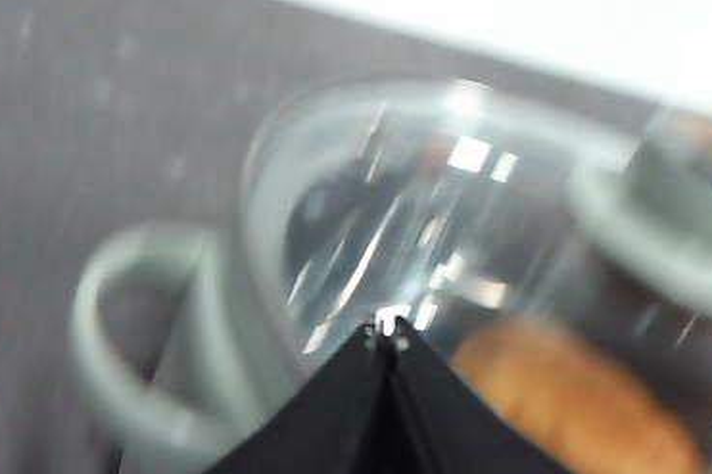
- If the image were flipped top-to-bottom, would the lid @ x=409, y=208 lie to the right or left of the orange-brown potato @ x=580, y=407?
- left
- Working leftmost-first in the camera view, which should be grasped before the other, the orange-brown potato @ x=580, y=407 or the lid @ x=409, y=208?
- the lid
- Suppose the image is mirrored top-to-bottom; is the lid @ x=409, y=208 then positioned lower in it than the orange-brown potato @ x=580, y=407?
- yes
